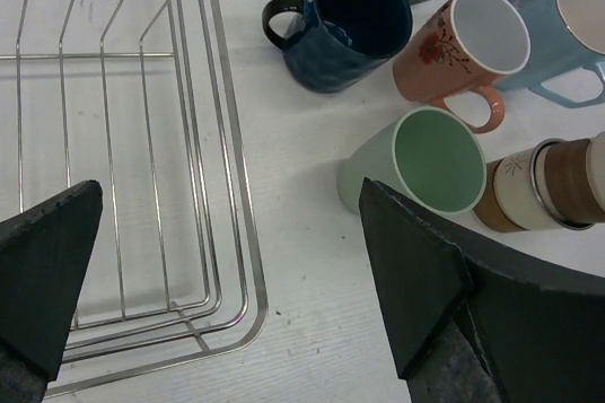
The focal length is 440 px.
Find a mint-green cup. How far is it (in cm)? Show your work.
Pixel: (426, 154)
Edge pixels: (348, 159), (485, 161)
Size in pixels = √((485 - 348)² + (161 - 159)²) = 137 px
Actual size ≈ 10.0 cm
Depth = focal length · actual size / size in pixels = 440 · 10.0 / 137 = 32.1 cm
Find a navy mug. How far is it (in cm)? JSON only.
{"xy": [352, 24], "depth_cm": 41.8}
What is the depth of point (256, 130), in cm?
38.6
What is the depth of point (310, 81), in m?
0.395
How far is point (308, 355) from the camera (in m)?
0.342
